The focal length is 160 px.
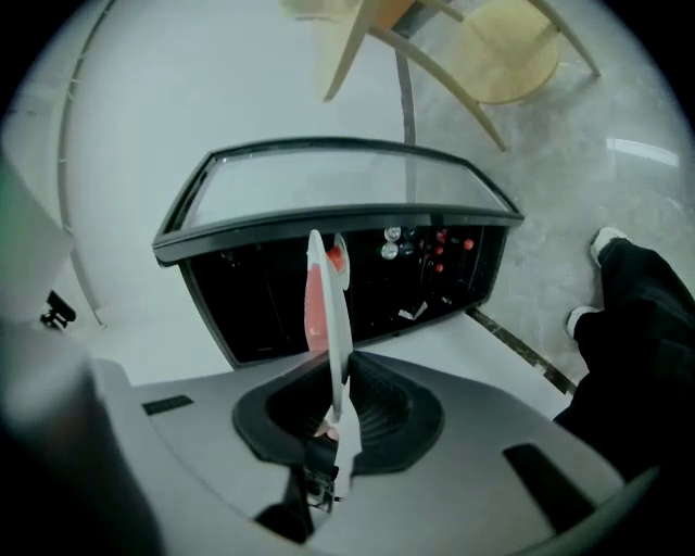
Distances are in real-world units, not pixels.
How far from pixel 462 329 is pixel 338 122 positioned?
116.5 cm

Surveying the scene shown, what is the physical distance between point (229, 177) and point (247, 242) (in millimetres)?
250

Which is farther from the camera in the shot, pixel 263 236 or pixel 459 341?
pixel 459 341

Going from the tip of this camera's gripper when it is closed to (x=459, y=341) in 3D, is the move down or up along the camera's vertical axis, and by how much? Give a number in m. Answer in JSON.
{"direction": "down", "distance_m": 0.195}

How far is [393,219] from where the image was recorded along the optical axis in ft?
0.955

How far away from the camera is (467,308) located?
57.5 cm

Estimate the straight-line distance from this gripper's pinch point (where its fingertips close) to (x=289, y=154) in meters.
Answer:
0.525

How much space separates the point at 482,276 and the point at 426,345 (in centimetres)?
40.4

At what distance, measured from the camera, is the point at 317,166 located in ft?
1.259

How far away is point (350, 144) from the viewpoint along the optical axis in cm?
44.6

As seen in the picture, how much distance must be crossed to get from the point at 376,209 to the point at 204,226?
29.8 centimetres

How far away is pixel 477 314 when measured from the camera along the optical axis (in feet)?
2.093

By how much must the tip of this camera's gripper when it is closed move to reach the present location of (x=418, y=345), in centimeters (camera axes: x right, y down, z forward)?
(25.0, 18.4, 38.4)

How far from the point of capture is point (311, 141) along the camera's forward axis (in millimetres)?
416

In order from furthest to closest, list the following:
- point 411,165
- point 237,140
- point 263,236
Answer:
point 237,140 > point 411,165 > point 263,236

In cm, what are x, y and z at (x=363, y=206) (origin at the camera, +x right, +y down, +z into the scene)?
(3.1, -11.6, 27.0)

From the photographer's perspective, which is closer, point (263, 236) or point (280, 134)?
point (263, 236)

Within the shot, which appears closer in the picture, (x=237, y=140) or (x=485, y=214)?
(x=485, y=214)

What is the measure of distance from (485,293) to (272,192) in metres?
0.862

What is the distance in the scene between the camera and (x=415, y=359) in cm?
45.6

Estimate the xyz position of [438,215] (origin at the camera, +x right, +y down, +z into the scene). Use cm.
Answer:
(19.4, -12.2, 30.5)

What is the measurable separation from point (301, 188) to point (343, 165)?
157 millimetres

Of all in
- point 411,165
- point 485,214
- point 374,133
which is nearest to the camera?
point 485,214

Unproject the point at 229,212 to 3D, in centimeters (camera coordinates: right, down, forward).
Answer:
(-22.6, -12.1, 27.1)

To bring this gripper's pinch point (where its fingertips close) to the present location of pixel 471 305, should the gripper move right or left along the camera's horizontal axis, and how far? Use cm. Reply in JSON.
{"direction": "right", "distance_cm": 53.2}

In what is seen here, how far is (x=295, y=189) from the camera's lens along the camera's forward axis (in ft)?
1.071

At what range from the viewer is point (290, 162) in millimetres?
384
